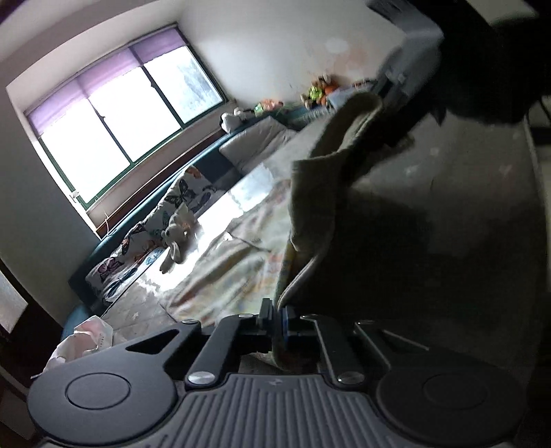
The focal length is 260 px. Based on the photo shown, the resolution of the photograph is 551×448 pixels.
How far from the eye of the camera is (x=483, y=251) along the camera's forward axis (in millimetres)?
158

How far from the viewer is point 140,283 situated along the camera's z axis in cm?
51.5

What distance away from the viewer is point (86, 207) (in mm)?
2010

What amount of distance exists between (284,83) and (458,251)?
244.5 cm

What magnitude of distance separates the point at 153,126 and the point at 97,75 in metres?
0.97

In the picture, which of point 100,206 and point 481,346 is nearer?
point 481,346

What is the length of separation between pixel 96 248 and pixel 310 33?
91.01 inches

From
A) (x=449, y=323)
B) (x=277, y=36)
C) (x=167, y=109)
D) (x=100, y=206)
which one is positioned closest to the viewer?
(x=449, y=323)

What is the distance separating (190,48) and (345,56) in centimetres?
201.9

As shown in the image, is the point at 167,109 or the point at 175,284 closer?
the point at 175,284

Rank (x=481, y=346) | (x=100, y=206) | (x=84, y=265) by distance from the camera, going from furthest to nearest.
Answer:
(x=100, y=206) > (x=84, y=265) > (x=481, y=346)

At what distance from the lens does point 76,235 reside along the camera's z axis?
1472mm

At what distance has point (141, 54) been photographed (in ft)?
6.56

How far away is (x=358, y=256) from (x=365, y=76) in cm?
190.6

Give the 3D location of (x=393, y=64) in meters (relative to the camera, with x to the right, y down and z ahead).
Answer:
(0.101, -0.153, 0.164)

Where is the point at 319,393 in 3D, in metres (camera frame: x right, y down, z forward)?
(0.010, 0.036, 0.053)

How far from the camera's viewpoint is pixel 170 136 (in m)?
2.45

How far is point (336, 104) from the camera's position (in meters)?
1.63

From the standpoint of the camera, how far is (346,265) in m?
0.23

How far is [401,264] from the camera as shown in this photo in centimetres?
19.9

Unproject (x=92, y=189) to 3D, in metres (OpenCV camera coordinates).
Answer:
(-1.866, -0.536, 2.059)

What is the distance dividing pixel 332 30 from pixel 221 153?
52.36 inches

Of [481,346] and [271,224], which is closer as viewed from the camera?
[481,346]
